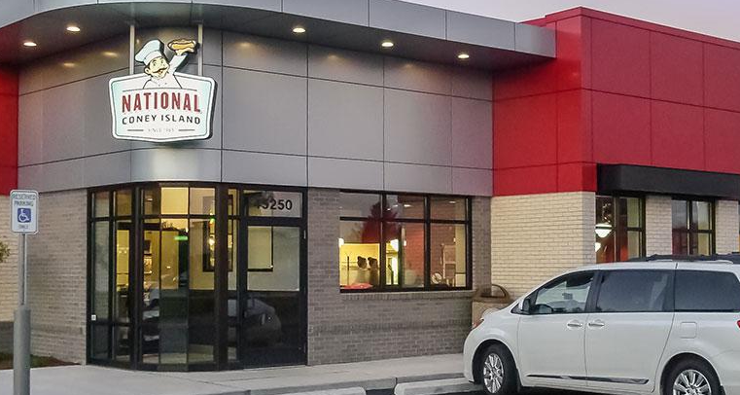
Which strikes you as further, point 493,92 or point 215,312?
point 493,92

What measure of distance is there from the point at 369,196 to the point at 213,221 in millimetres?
3065

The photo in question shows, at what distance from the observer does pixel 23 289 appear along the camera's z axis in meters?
12.6

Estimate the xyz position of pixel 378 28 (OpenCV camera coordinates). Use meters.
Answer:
(0.14, -2.60, 17.40)

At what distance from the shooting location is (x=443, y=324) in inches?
780

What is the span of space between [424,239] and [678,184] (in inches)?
187

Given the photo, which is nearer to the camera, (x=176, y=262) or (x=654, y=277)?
(x=654, y=277)

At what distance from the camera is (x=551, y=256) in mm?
19426

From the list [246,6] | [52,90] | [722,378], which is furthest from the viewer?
[52,90]

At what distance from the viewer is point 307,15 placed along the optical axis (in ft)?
54.4

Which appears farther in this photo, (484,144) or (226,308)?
(484,144)

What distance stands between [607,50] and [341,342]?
6.79 metres

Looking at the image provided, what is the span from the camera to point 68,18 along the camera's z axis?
16.7m

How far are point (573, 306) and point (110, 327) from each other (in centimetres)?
801

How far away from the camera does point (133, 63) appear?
17139 mm

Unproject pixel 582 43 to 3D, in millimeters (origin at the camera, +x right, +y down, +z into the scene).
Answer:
(3613, -2618, 18972)

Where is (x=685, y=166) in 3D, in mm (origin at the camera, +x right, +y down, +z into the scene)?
(5902, -573, 20850)

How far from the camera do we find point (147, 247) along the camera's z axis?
1756 cm

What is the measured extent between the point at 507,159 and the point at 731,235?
4959mm

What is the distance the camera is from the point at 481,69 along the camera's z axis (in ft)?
67.5

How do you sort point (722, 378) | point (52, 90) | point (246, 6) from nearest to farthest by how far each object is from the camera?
point (722, 378), point (246, 6), point (52, 90)

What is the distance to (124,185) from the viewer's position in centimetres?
1776

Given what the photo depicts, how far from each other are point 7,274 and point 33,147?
228 centimetres
